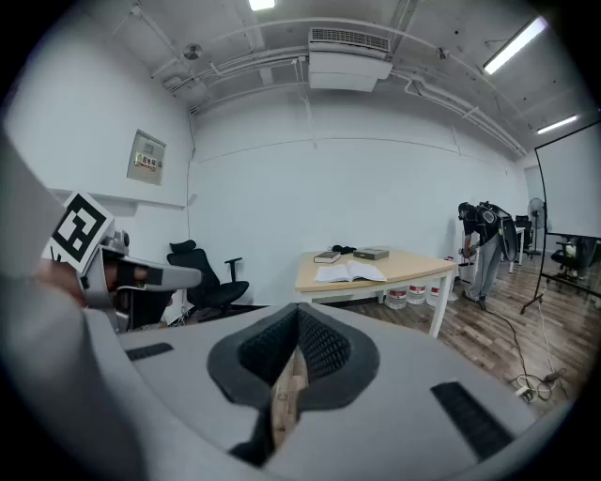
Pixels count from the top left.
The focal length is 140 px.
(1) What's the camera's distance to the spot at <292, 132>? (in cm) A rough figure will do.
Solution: 156 cm
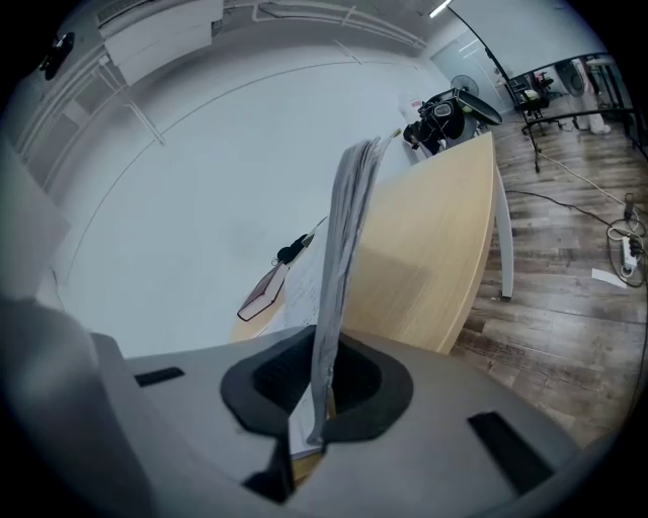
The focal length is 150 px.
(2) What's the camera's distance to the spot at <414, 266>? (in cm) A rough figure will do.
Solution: 17 cm
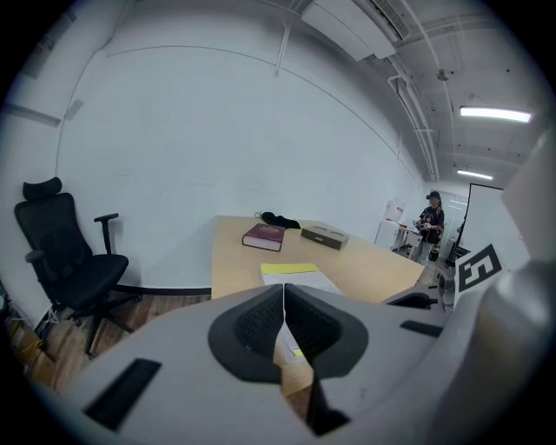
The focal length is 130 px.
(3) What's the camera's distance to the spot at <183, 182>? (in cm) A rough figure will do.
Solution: 75 cm
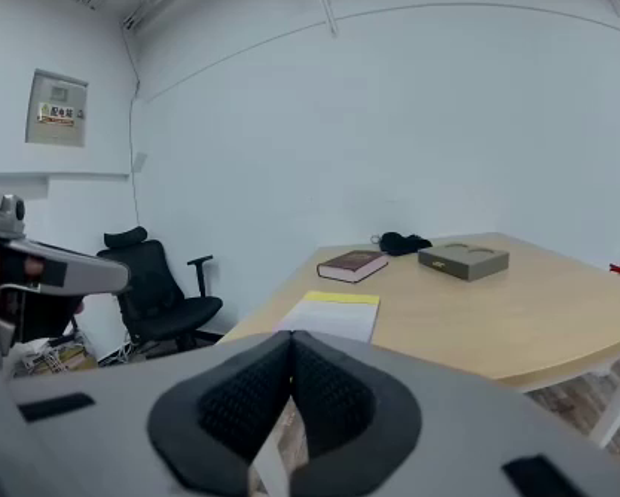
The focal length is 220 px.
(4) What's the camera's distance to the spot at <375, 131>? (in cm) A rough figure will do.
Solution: 108 cm
